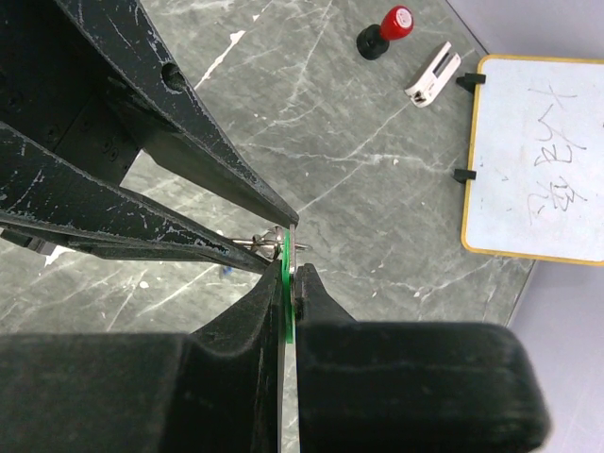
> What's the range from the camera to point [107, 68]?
10.3 centimetres
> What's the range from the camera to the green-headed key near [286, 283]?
12.0 centimetres
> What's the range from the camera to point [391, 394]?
3.1 centimetres
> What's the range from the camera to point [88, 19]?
9.1 centimetres
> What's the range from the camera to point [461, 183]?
57.8 centimetres
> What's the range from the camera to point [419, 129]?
54.4 centimetres
